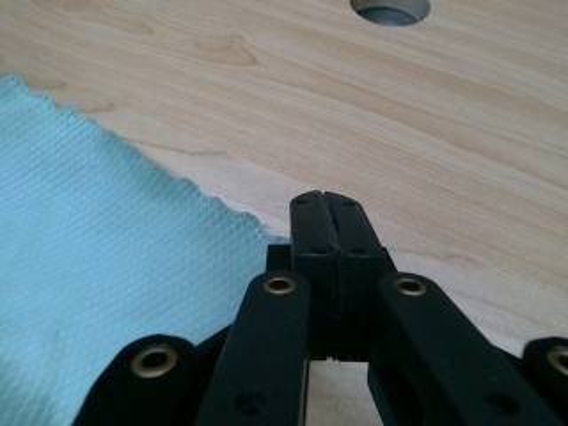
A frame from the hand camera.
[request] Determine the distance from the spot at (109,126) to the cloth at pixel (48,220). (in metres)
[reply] 0.053 metres
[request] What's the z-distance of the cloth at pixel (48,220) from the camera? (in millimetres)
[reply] 157 millimetres
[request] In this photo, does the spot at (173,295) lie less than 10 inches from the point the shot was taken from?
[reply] yep
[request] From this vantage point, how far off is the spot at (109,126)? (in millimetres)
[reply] 184 millimetres
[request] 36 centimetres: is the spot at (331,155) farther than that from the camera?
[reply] nope
